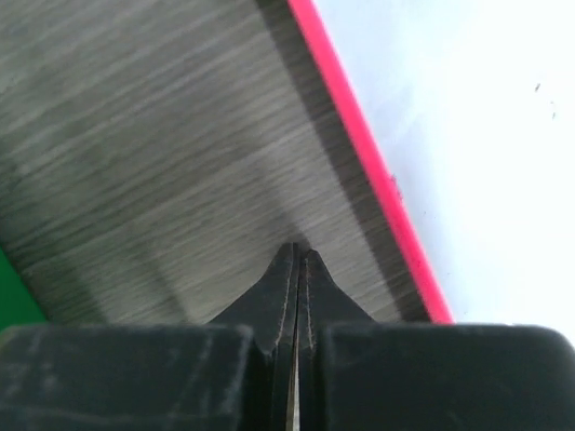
Under 0.31 m from the camera, the point at (118, 22)?
A) Yes
B) No
A
What's the camera's distance to the point at (458, 217)?
A) 0.07 m
B) 0.70 m
C) 0.32 m
D) 0.15 m
D
The point at (375, 50) — depth?
A) 0.13 m
B) 0.26 m
A
Tell me how far it is between the point at (111, 34) and the point at (345, 156).
A) 0.16 m
B) 0.09 m
C) 0.05 m
B
